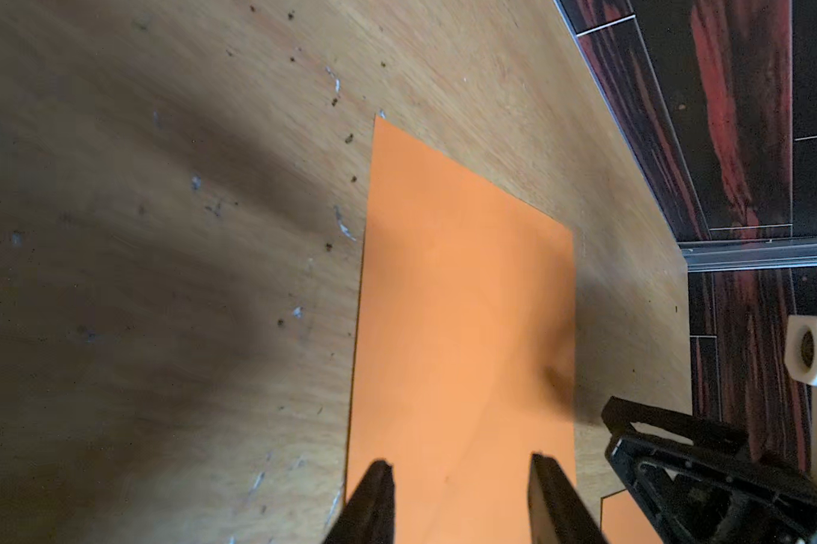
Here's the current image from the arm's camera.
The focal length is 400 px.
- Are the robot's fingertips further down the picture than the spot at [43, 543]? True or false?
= False.
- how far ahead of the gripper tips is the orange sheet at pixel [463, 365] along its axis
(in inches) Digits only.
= 3.1
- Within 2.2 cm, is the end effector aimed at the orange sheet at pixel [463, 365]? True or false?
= False.
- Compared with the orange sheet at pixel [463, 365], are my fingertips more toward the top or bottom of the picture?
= Bottom.
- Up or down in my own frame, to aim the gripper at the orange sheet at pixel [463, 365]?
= down
